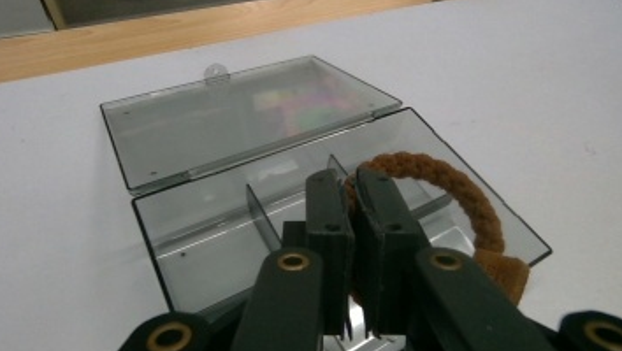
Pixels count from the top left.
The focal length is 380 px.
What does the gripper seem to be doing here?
It seems to be putting a brown braided loop into a clear plastic box or taking it out.

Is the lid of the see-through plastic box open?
Yes, the lid is folded back.

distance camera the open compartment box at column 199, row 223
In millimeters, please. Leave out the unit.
227

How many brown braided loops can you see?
There is one brown braided loop.

